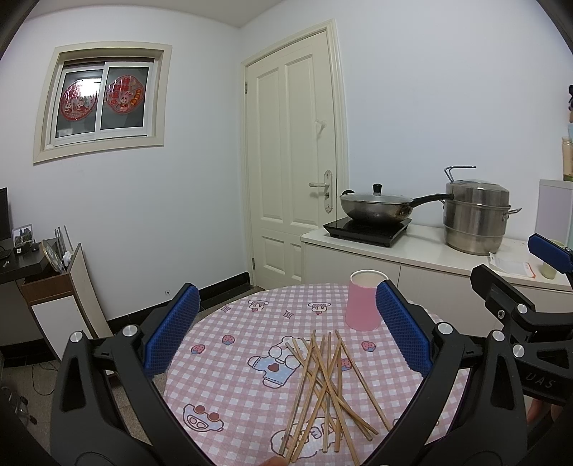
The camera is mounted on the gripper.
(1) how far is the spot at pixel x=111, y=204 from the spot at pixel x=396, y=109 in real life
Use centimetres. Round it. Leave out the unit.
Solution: 175
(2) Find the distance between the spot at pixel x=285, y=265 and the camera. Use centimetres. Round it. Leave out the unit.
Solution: 164
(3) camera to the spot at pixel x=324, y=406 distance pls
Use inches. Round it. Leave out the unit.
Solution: 9
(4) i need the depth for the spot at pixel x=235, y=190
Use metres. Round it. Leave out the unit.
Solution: 1.79
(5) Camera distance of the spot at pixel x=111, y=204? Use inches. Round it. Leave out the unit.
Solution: 43
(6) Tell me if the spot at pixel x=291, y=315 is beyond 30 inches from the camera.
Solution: No
